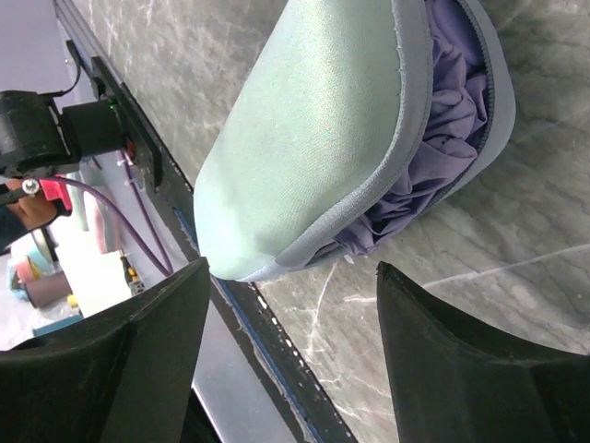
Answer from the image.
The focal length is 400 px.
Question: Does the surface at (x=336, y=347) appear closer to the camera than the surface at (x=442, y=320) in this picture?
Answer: no

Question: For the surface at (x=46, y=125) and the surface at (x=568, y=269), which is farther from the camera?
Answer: the surface at (x=46, y=125)

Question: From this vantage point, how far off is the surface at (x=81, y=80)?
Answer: approx. 63.1 centimetres

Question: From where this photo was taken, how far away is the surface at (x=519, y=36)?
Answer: approx. 11.7 centimetres

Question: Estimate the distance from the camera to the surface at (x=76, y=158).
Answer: approx. 45.9 centimetres

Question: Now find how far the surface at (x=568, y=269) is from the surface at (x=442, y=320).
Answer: approx. 7.1 centimetres

